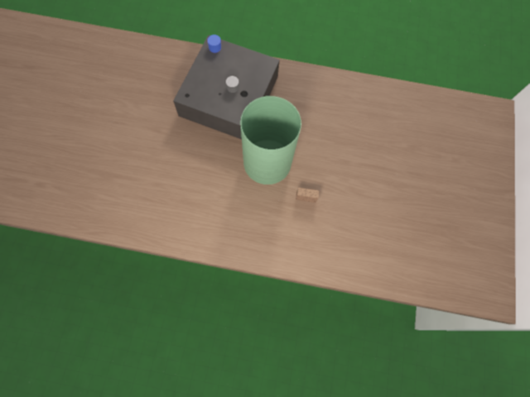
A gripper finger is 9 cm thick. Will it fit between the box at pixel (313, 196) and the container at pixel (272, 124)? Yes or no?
no
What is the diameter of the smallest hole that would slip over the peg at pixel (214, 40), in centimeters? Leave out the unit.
3
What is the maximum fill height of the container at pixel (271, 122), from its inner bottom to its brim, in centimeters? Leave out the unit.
21
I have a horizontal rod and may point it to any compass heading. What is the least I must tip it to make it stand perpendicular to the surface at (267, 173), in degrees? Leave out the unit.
0
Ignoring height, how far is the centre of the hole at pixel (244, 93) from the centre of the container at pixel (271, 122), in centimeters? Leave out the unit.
17
